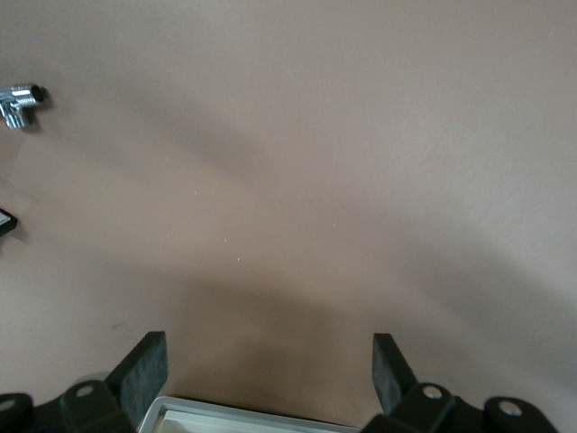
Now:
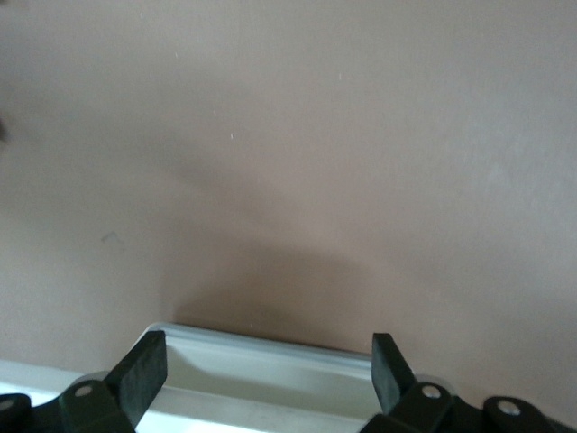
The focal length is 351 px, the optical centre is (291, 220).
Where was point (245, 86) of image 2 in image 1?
[253, 224]
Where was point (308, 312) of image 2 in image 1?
[290, 391]
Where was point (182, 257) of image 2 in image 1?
[185, 346]
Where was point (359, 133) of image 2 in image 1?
[343, 267]
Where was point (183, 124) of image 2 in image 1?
[195, 247]
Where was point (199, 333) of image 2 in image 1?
[196, 406]
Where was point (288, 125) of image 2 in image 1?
[286, 256]
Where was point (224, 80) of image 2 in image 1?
[234, 218]
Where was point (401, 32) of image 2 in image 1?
[384, 199]
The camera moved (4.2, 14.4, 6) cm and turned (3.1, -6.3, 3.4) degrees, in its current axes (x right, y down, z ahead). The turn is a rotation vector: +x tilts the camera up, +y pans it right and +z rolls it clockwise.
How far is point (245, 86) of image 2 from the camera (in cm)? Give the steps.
In image 1: (253, 224)
Lens distortion: small
With the camera's turn undone = (253, 224) rotated by (-3.1, 6.3, -3.4) degrees = (293, 244)
Parallax in y = 244 - 86 = 158 px
Pixels from centre = 244 - 220 = 24 px
Depth = (focal length * move down - pixels from centre * move ahead) / parallax = (351 * 14.4 - 24 * 6) / 158 = (5054.4 - 144) / 158 = 4910.4 / 158 = 31.1 cm
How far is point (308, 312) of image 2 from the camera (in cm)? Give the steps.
In image 1: (290, 391)
Lens distortion: small
With the camera's turn undone = (290, 391) rotated by (-3.1, 6.3, -3.4) degrees = (340, 415)
Parallax in y = 415 - 312 = 103 px
Pixels from centre = 415 - 220 = 195 px
Depth = (focal length * move down - pixels from centre * move ahead) / parallax = (351 * 14.4 - 195 * 6) / 103 = (5054.4 - 1170) / 103 = 3884.4 / 103 = 37.7 cm
